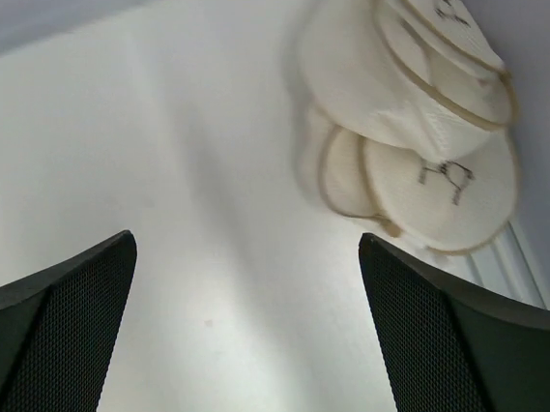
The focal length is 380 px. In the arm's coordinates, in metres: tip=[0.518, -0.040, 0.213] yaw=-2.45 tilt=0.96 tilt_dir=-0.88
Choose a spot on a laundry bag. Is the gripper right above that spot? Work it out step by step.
Laundry bag: at (394, 78)
Spot straight below the gripper: (247, 232)
Error right in the image ≈ 0.121 m
Error up in the image ≈ 0.129 m
Image right, in the arm's axes = (cos(yaw), sin(yaw)) = (cos(-2.45), sin(-2.45)) = (-0.770, -0.638)
Image up, in the arm's axes = (-sin(yaw), cos(yaw)) = (0.638, -0.770)
Move = error right × image right + error up × image up = 0.121 × (-0.770, -0.638) + 0.129 × (0.638, -0.770) = (-0.011, -0.177) m
Target = tip + move = (0.518, -0.040) + (-0.011, -0.177) = (0.507, -0.217) m
Length of the move = √((-0.011)² + (-0.177)²) = 0.177 m
Lined up (within 0.02 m)? 0.177 ≥ 0.02, so no
